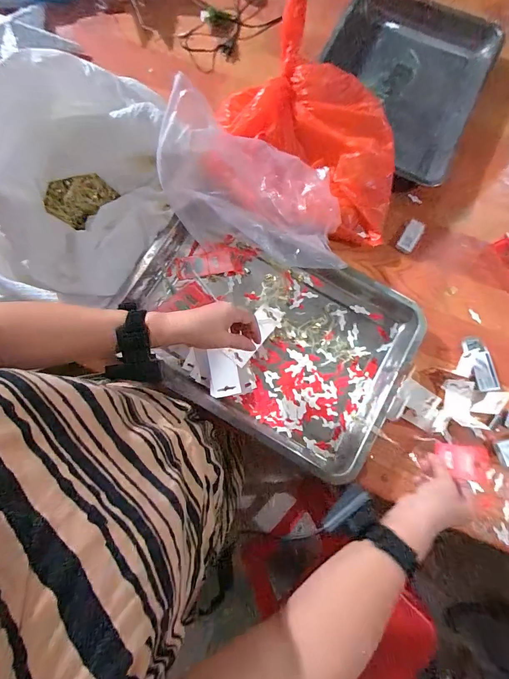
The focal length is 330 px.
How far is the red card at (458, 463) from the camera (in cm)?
46.8
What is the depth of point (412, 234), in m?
0.65
